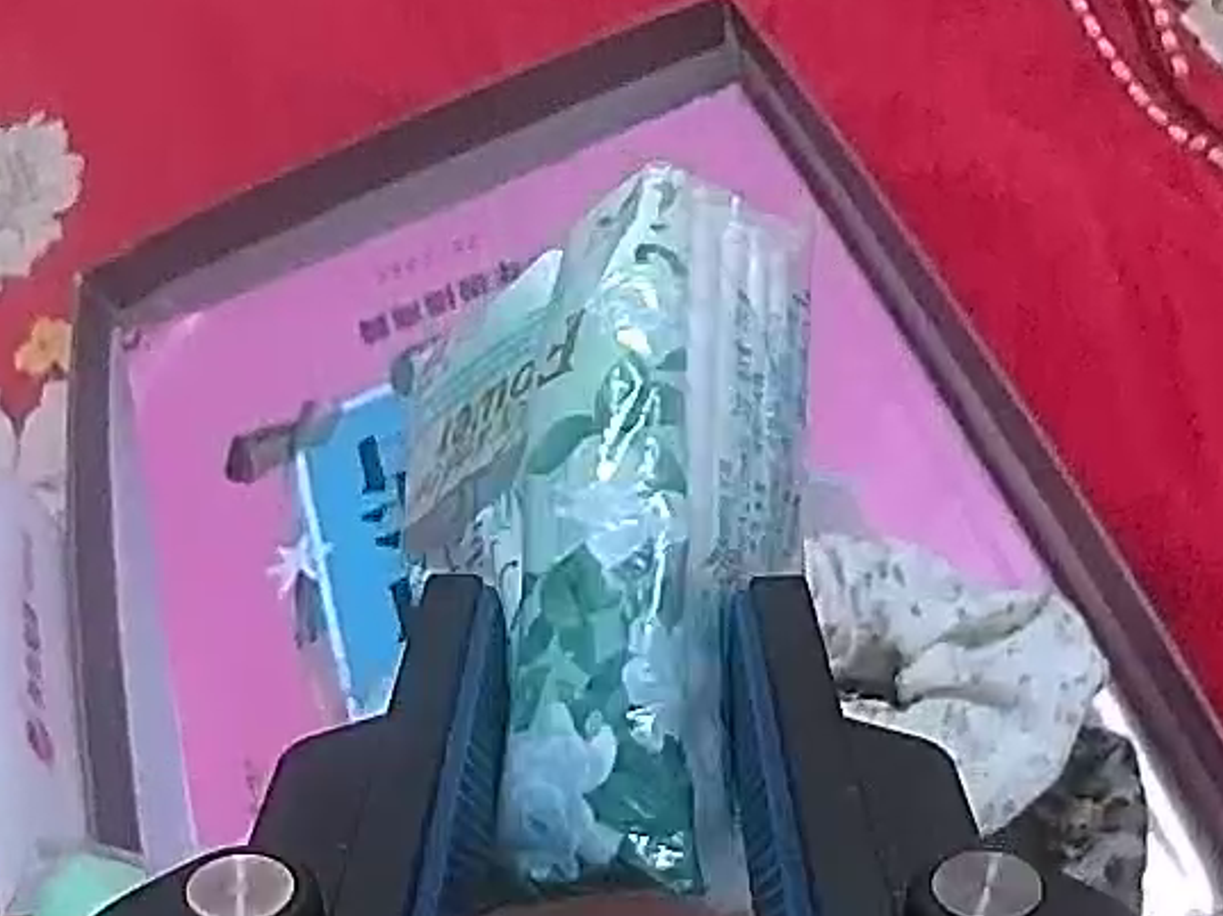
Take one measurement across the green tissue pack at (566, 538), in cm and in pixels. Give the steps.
True size ~ 3.9 cm
Edge pixels: (404, 536), (800, 542)
Size in the image = sqrt((800 - 404)**2 + (542 - 536)**2) = 396 px
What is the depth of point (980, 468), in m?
0.32
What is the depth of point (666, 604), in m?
0.12
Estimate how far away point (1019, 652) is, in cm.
24.6
